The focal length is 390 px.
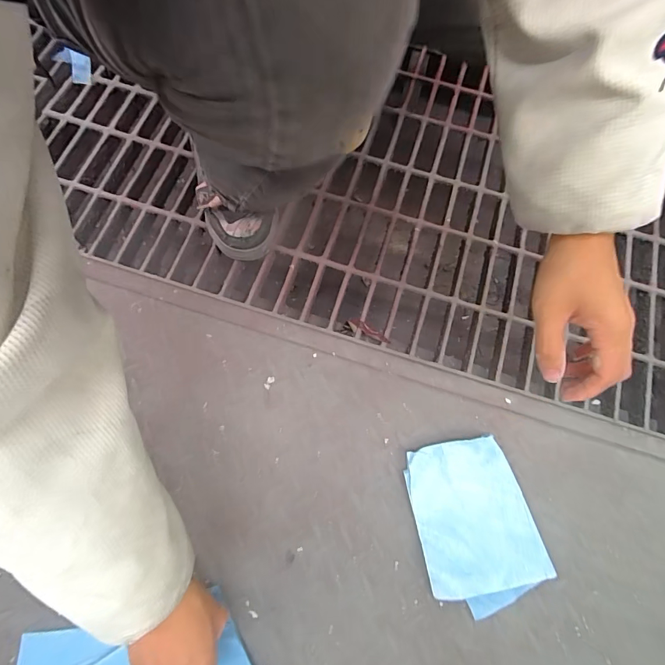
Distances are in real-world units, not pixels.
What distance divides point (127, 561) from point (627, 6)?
19.14 inches

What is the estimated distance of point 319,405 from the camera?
51.5cm

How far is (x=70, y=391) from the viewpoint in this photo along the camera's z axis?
25.0 cm

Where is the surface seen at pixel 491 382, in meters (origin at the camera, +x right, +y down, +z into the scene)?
(0.220, 0.069, 0.542)

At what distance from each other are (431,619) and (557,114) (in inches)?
20.00

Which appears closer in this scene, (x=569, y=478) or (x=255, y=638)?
(x=255, y=638)

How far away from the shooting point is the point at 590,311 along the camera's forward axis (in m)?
0.302

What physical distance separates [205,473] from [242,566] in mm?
114

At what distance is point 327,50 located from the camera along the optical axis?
171 millimetres

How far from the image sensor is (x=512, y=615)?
0.448 metres

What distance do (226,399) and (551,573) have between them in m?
0.441

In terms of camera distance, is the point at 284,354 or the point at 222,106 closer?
the point at 222,106

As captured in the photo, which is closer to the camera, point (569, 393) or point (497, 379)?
point (569, 393)

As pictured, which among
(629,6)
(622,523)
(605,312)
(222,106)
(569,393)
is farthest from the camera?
(622,523)

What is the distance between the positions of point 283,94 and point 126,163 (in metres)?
0.587

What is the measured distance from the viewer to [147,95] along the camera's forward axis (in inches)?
26.98

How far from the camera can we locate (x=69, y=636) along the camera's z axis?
0.419 metres

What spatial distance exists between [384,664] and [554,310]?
0.414 metres

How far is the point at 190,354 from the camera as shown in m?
0.533

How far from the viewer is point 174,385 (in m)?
0.515

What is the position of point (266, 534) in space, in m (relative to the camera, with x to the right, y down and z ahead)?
(-0.077, 0.238, 0.461)

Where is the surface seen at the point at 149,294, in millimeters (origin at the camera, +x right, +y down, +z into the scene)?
(-260, -53, 556)

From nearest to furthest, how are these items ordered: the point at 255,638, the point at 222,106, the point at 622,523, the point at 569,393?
1. the point at 222,106
2. the point at 569,393
3. the point at 255,638
4. the point at 622,523
